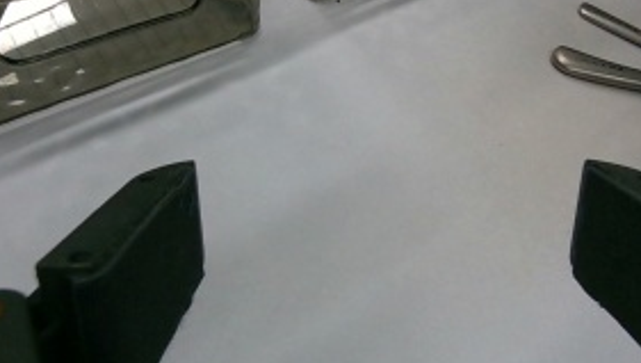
From where the picture was taken, the cutlery handles @ [619, 71] are about 274 mm away.
The cutlery handles @ [619, 71] lie at a distance from point [575, 53] of about 27 mm.
The distance between the camera and point [505, 357] comes out to 197 mm.
